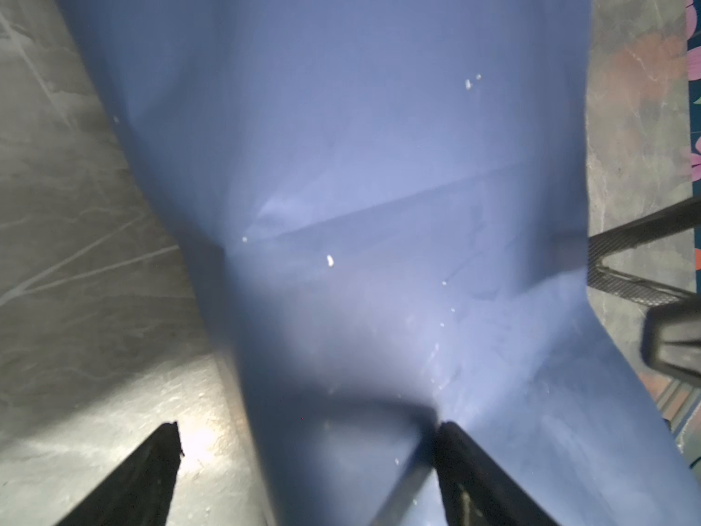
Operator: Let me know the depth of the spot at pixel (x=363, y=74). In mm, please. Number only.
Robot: 63
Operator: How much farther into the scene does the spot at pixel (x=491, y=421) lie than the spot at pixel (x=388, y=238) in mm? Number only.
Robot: 38
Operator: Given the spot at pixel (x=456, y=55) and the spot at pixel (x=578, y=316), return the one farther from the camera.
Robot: spot at pixel (x=578, y=316)
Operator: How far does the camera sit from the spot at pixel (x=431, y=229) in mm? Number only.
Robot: 77
